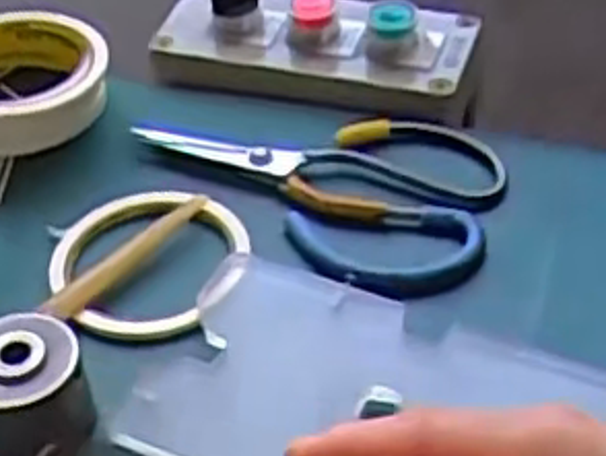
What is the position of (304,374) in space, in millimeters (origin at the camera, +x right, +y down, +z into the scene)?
(0, 61, 488)

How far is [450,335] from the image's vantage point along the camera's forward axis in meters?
0.504

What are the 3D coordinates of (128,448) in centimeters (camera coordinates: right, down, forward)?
(-6.9, 8.8, 46.1)

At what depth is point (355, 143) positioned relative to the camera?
0.612m

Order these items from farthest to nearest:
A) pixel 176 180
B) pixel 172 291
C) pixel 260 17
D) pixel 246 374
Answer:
pixel 260 17 → pixel 176 180 → pixel 172 291 → pixel 246 374

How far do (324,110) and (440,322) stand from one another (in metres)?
0.175

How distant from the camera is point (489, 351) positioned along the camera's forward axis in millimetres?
495

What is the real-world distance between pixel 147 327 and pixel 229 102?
7.29 inches

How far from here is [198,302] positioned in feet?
1.699

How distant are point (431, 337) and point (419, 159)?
0.135 metres

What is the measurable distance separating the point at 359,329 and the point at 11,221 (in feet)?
0.612

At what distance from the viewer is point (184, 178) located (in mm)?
596

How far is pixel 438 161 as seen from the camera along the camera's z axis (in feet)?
1.990

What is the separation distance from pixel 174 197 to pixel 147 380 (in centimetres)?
13.0

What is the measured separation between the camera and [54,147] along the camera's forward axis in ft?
2.061

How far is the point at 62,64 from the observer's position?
2.203ft

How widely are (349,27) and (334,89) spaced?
0.046 meters

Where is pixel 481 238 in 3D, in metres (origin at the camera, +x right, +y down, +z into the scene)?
(0.084, 0.005, 0.551)

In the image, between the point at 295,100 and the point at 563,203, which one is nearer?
the point at 563,203

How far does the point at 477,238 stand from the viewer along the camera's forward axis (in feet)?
1.808

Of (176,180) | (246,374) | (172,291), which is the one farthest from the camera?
(176,180)

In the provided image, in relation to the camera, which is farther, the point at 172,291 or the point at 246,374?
the point at 172,291

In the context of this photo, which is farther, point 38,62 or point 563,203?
point 38,62
